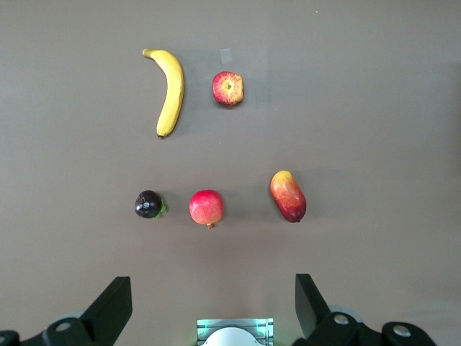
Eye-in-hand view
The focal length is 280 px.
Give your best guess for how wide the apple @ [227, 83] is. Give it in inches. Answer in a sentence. The physical width of the apple @ [227, 83] comes out to 2.4 in.
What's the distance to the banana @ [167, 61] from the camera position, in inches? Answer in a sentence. From the lens, the banana @ [167, 61] is about 23.1 in away.
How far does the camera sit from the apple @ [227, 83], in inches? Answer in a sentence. The distance from the camera to the apple @ [227, 83] is 22.4 in.
